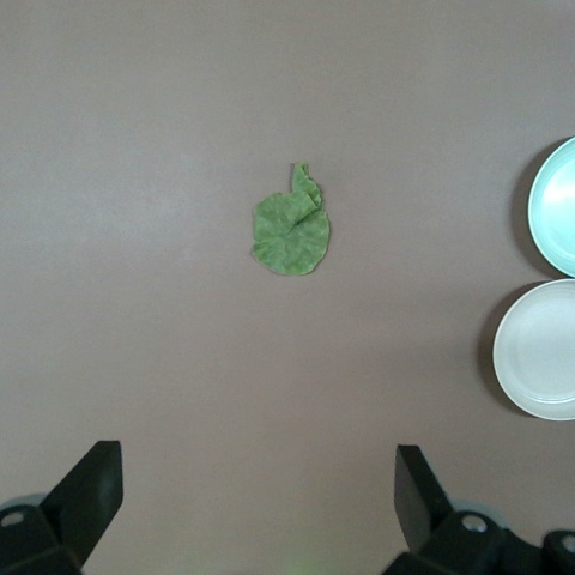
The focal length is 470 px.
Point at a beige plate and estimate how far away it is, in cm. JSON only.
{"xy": [567, 347], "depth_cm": 64.1}
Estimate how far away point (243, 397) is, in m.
0.664
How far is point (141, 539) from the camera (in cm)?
69.2
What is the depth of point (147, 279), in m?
0.645
